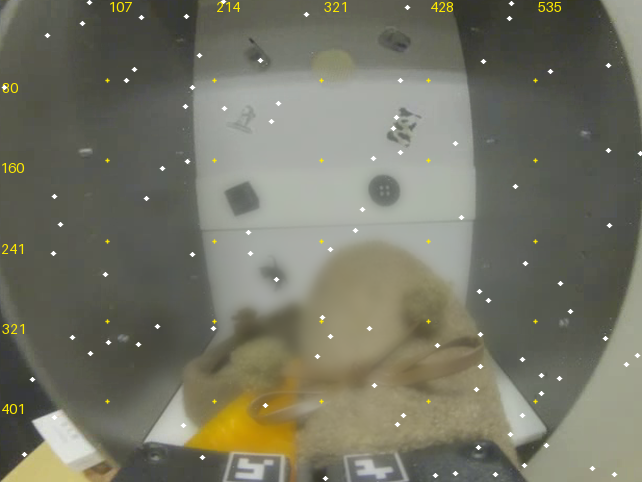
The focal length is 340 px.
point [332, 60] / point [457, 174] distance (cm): 22.8
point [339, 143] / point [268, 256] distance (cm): 18.7
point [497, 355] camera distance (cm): 34.1
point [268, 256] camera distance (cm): 43.1
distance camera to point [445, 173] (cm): 39.3
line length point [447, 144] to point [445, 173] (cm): 4.3
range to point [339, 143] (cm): 39.1
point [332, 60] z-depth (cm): 36.4
